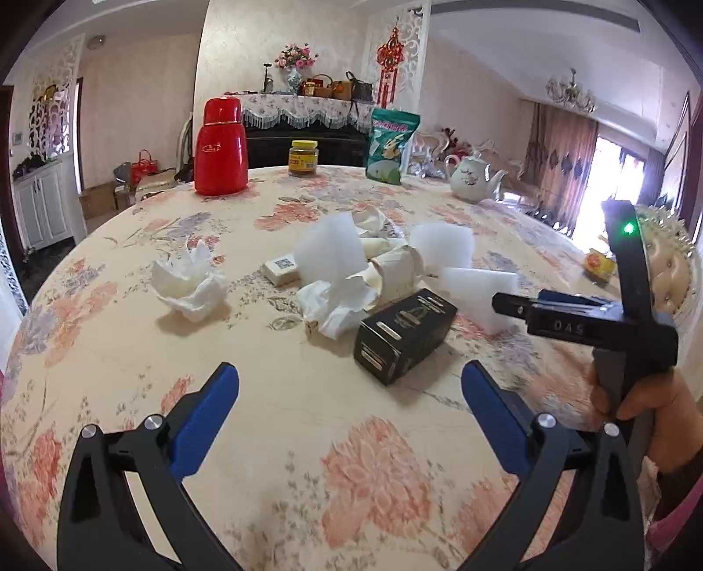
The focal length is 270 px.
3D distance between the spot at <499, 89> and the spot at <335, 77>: 322 centimeters
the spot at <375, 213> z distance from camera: 36 centimeters
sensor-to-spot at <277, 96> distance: 187 centimeters
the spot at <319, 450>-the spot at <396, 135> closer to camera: the spot at <319, 450>
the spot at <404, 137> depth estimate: 72 centimeters
